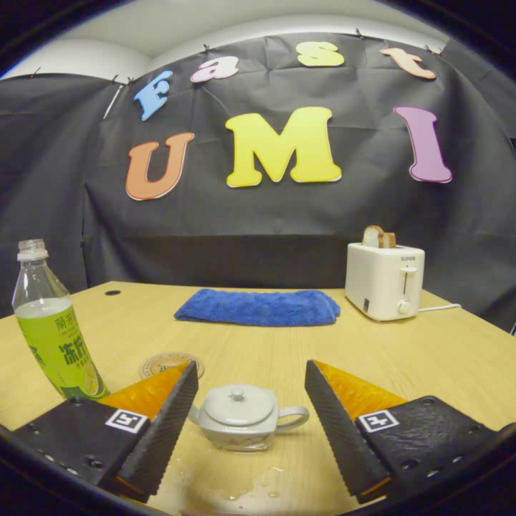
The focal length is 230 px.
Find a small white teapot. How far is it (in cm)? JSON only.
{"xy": [237, 416], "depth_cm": 11.9}
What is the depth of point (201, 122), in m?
0.721
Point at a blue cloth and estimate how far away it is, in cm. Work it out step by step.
Pixel: (278, 309)
Endpoints: (181, 307), (340, 309)
Span in pixels = sqrt((340 - 181)**2 + (309 - 307)**2) = 159 px
True span ~ 36.2 cm
Distance from the camera = focal length * true span / span in pixels = 230 * 36.2 / 159 = 52.4 cm
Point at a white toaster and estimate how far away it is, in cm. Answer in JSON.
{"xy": [383, 282], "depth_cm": 39.9}
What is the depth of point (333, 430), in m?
0.075
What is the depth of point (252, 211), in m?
0.687
